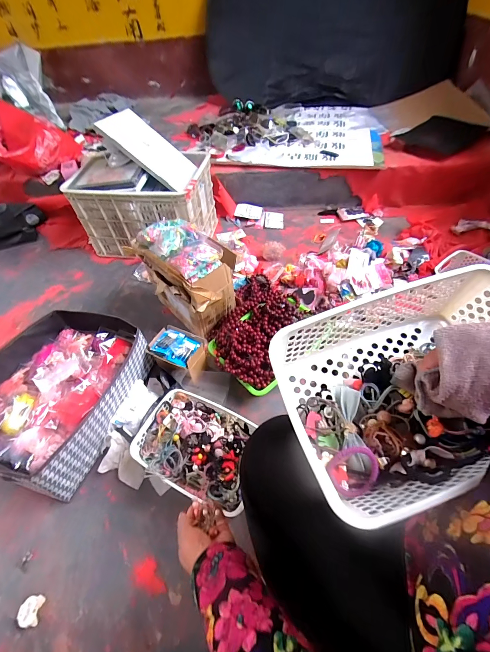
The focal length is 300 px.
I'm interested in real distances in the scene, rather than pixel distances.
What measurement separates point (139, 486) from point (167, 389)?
0.240 m

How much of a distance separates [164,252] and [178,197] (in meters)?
0.381

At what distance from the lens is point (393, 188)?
138.0cm

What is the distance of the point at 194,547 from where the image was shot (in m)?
0.405

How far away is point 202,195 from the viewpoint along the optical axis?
4.126ft

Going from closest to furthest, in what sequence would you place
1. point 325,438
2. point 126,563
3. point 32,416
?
1. point 325,438
2. point 126,563
3. point 32,416

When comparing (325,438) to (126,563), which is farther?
(126,563)

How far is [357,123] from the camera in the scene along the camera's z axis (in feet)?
5.570

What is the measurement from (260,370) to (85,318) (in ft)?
1.774

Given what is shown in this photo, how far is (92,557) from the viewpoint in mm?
644

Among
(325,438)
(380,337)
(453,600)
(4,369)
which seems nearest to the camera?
(453,600)

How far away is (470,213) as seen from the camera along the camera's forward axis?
1.364m

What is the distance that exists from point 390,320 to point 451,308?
0.086m

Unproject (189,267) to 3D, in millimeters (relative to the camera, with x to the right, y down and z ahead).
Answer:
(-150, -158, 805)

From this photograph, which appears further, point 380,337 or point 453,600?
point 380,337

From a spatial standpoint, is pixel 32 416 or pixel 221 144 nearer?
pixel 32 416

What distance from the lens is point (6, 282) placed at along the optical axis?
4.455 feet

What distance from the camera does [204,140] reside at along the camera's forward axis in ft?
5.672

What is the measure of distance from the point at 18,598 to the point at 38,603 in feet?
0.163

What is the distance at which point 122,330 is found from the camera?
888mm

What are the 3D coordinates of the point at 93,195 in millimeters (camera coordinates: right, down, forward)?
(-575, -493, 1135)

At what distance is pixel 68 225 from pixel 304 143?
1.295 meters

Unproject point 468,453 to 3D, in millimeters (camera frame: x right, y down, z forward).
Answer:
(236, 136, 318)
